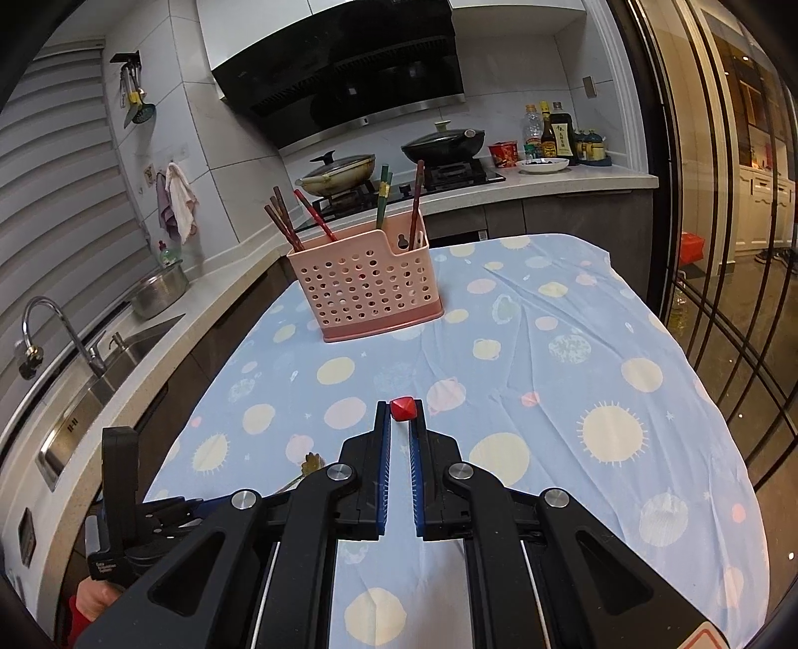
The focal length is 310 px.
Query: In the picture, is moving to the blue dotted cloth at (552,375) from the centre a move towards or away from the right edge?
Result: towards
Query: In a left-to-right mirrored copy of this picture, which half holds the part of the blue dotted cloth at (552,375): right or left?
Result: left
